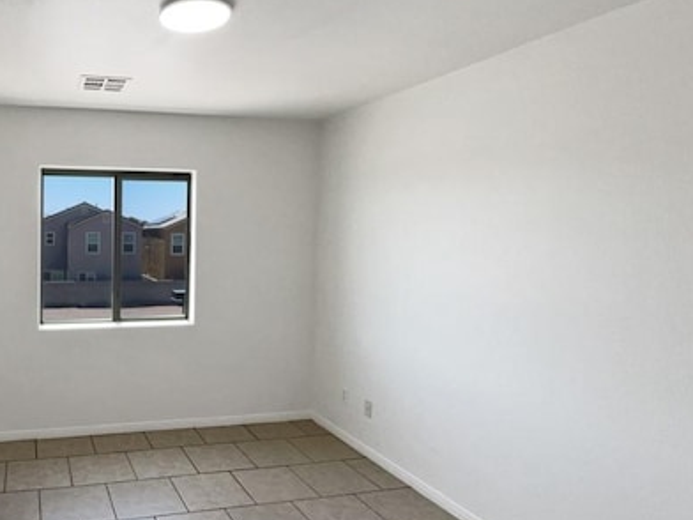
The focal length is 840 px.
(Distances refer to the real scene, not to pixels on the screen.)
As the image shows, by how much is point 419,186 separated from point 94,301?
272 cm

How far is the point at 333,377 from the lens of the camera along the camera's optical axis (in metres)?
6.05

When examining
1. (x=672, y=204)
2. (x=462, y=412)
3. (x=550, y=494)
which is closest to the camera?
(x=672, y=204)

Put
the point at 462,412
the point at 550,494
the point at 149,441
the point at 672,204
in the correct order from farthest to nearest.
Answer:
the point at 149,441 > the point at 462,412 > the point at 550,494 > the point at 672,204

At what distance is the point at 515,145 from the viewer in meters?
3.81

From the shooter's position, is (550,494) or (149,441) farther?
(149,441)

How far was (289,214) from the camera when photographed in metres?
6.35

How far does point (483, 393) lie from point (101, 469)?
8.08ft

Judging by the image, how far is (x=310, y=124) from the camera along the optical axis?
635 centimetres

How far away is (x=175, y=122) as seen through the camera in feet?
19.8

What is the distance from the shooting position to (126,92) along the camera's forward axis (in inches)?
201

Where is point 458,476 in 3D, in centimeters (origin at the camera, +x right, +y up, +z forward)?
(58, -112, 426)

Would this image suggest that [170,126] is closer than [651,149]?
No

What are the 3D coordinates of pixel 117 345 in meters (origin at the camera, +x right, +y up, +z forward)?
(-1.61, -0.61, 5.99)

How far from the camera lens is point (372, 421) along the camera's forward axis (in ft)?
17.7

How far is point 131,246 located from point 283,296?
3.79 feet

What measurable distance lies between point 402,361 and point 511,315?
4.23ft

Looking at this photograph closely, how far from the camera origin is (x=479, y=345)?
407cm

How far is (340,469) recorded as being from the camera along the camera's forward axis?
5.13m

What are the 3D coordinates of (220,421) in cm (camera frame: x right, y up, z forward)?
(-94, -120, 623)

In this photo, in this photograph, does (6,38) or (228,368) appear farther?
(228,368)

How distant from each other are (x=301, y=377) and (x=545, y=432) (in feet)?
10.3

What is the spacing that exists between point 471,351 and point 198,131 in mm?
2897
